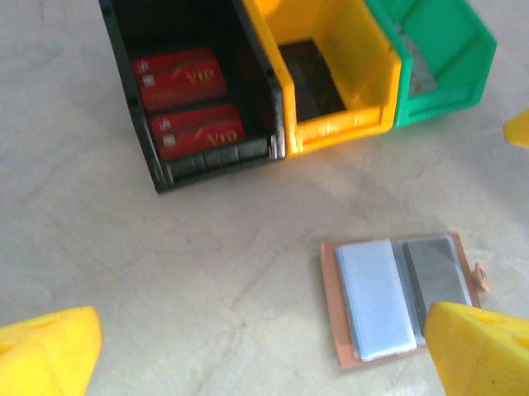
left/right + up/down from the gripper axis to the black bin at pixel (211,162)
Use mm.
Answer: 42 mm to the left, then 22 mm down.
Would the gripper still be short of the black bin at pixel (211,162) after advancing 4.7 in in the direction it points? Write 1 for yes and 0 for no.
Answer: 1
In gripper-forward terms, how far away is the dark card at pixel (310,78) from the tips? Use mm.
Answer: 321 mm.
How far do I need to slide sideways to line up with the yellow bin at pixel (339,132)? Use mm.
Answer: 77 mm to the right.
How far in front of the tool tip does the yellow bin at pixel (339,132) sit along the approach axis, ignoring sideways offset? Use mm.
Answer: 242 mm.
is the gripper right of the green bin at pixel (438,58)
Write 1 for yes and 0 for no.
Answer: 0
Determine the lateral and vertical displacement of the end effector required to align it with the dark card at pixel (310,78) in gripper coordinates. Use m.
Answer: 0.057 m to the right, then 0.034 m up.
